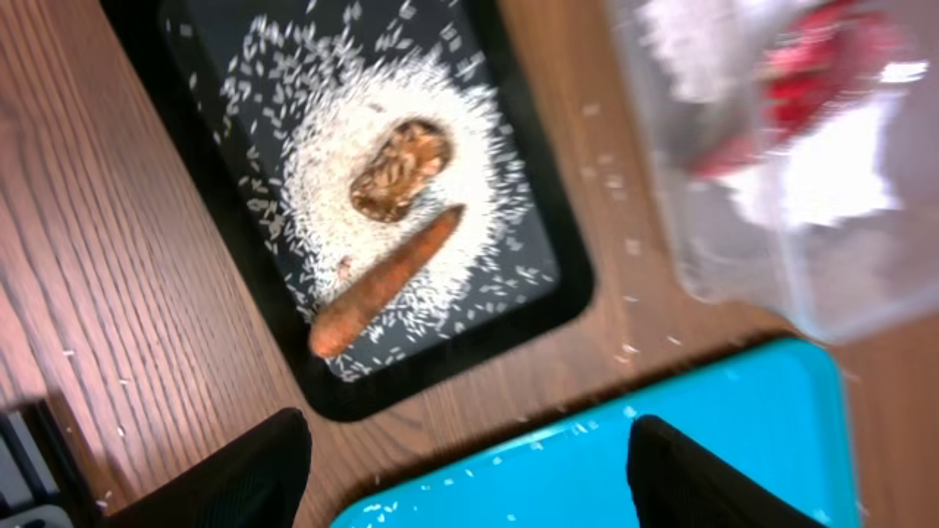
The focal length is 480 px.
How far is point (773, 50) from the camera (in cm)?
29.6
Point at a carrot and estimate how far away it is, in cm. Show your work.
Location: (344, 320)
Opposite edges: (312, 352), (446, 210)
Apparent span = sqrt((446 - 312)^2 + (352 - 210)^2) = 195 px
Real span ≈ 11.6 cm
Depth = focal length * real span / apparent span = 480 * 11.6 / 195 = 28.6 cm
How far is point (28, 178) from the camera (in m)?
0.261
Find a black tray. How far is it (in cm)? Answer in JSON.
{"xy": [344, 402], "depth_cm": 29.4}
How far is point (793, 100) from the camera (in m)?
0.285
